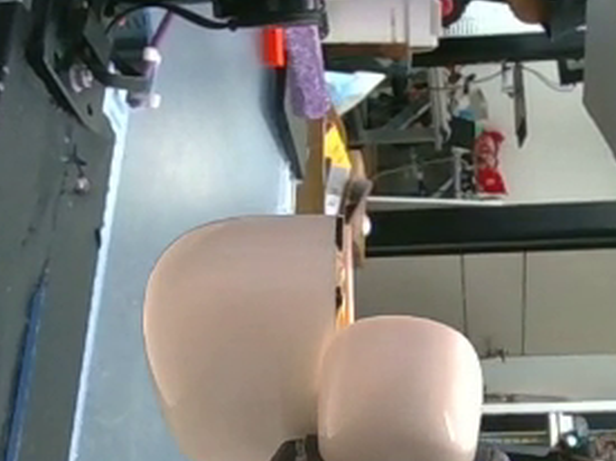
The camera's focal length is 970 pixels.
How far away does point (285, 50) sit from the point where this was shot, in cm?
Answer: 102.3
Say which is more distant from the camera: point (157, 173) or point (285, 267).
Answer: point (157, 173)
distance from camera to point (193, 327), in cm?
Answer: 13.5
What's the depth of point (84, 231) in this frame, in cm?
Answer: 52.3
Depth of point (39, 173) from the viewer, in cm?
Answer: 48.1
